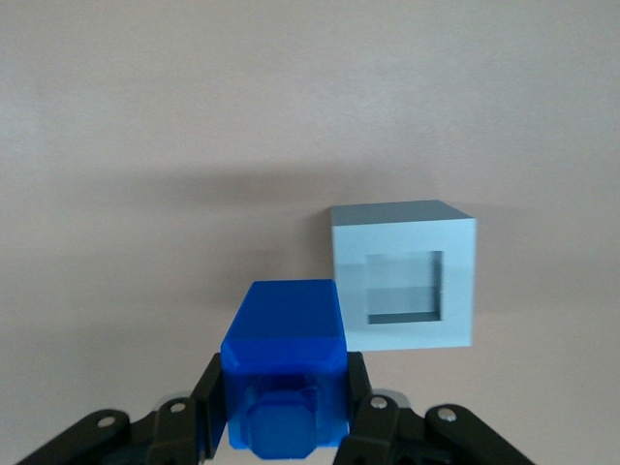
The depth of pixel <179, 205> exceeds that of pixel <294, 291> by 12 centimetres.
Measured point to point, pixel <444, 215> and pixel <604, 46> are 19 centimetres apart.
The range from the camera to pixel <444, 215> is 25 centimetres.
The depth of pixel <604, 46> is 28 centimetres.
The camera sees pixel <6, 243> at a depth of 32 centimetres.
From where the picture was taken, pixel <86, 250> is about 32 centimetres away.
